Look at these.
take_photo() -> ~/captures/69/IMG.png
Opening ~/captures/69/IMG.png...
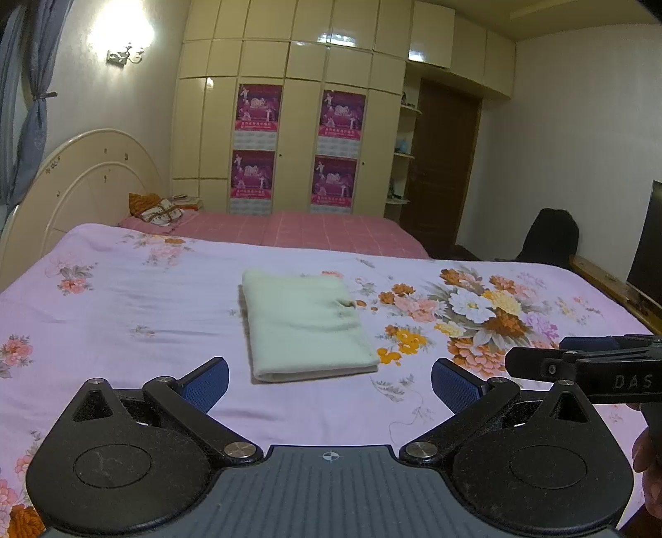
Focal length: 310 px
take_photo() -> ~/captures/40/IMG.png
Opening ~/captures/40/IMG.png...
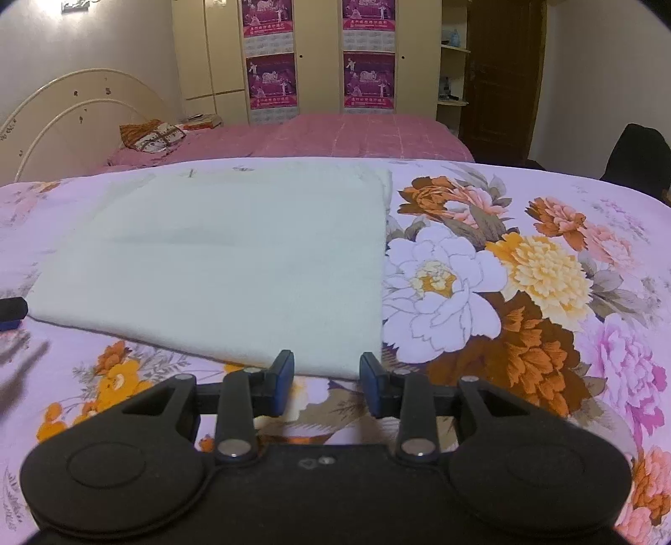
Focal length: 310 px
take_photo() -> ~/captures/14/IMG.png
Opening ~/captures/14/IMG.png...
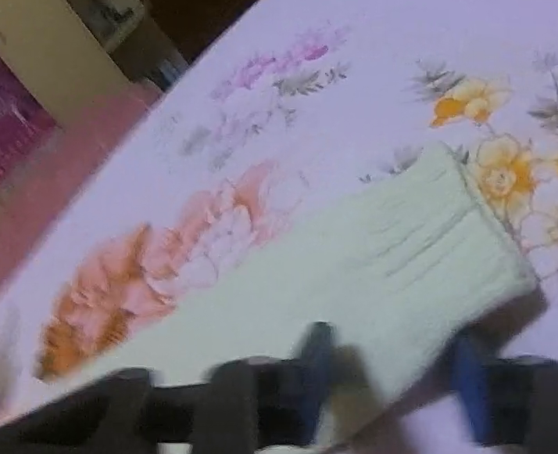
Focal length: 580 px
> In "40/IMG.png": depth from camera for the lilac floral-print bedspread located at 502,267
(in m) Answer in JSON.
{"result_m": 0.243}
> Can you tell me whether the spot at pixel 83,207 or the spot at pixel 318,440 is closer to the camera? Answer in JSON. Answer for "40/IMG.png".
{"result": "spot at pixel 318,440"}
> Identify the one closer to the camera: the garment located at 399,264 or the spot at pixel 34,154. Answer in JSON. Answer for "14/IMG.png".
{"result": "garment located at 399,264"}
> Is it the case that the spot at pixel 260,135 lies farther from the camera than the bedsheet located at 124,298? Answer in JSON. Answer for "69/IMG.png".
{"result": true}
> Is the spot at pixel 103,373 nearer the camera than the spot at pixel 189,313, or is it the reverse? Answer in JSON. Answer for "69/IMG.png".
{"result": "spot at pixel 103,373"}
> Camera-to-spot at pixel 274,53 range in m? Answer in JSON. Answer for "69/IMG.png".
{"result_m": 2.049}
